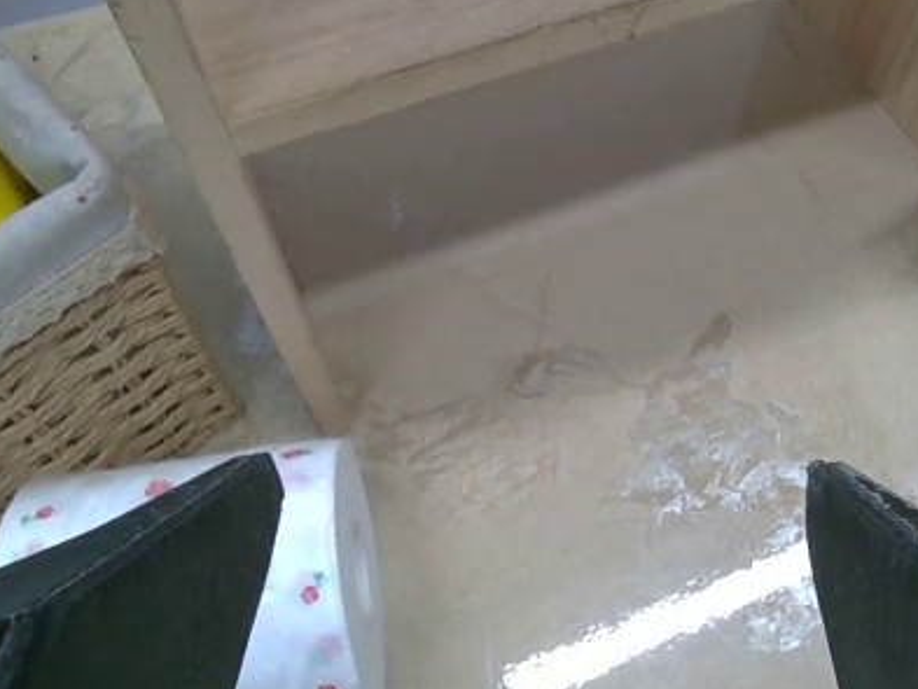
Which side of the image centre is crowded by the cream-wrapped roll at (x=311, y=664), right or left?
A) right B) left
B)
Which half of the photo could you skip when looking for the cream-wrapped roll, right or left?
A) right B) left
A)
